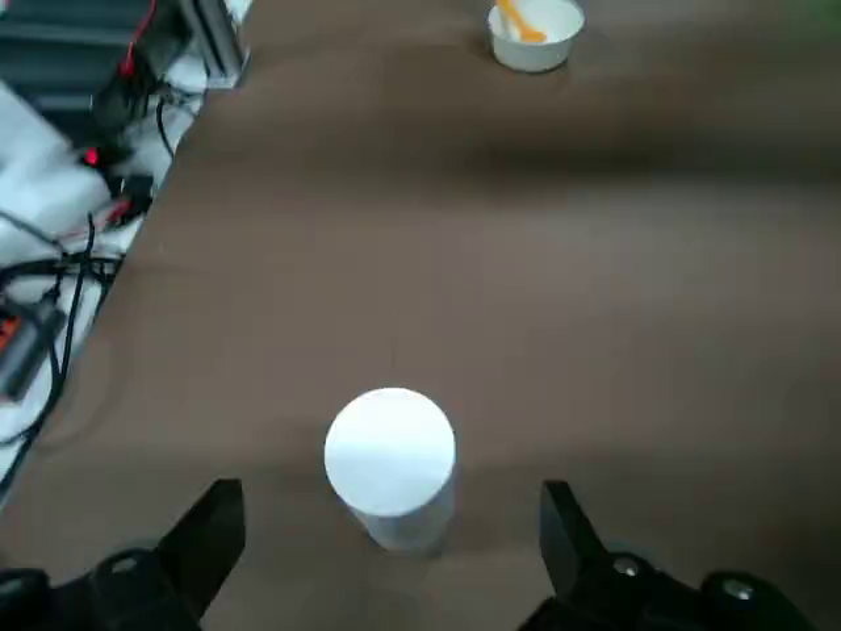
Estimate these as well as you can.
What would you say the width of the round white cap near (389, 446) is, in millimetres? About 58 millimetres.
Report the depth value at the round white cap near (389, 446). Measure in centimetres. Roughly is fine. It's 23 centimetres away.
